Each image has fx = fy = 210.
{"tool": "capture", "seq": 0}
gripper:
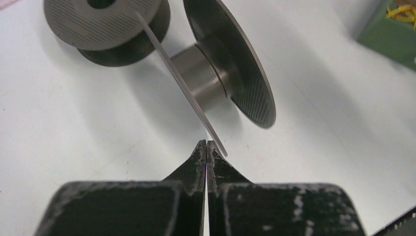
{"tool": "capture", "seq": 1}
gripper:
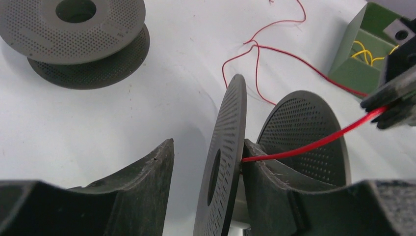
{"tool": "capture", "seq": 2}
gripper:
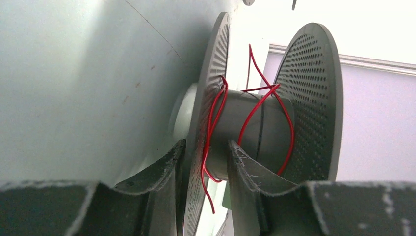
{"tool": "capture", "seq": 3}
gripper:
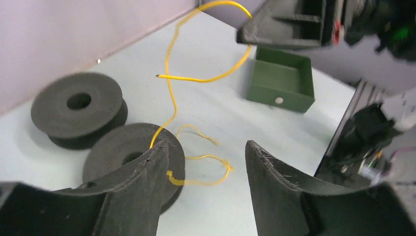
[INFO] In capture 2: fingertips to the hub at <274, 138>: 58 mm
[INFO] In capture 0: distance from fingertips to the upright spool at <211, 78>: 97 mm
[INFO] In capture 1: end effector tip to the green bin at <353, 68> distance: 345 mm
